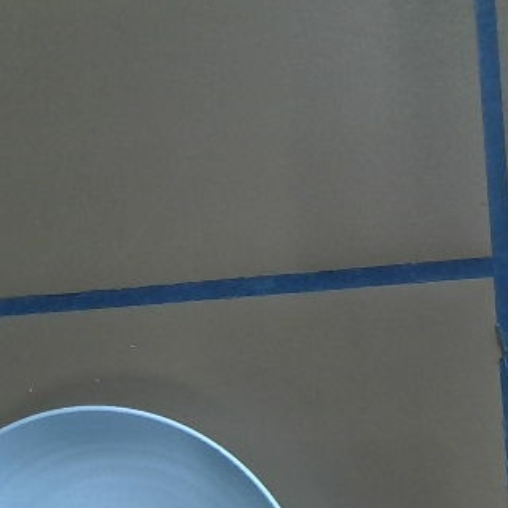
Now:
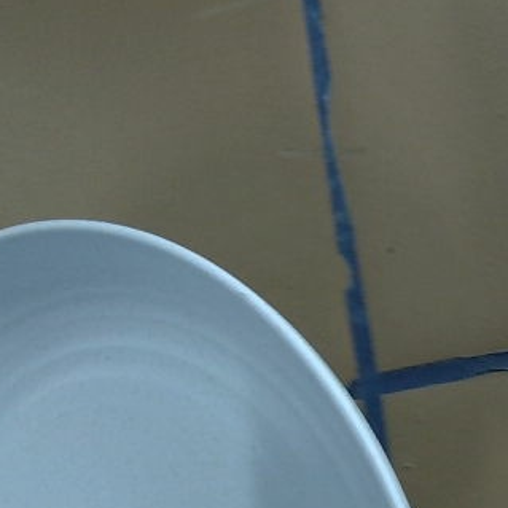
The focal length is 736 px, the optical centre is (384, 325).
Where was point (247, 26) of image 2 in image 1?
out of view
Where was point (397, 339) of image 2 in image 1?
out of view
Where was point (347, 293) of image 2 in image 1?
out of view
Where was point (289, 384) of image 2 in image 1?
out of view
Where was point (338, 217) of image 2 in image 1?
out of view
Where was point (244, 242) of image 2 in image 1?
out of view
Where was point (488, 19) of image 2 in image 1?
out of view
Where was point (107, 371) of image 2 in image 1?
out of view
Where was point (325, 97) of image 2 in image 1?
out of view
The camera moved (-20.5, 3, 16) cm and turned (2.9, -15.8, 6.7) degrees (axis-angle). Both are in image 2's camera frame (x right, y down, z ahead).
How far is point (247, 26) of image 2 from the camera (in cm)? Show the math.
In image 1: out of view, so can't triangulate
Depth by eye ≈ 37.2 cm
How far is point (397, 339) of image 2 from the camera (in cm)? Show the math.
In image 1: out of view, so can't triangulate
Depth by eye ≈ 32.7 cm
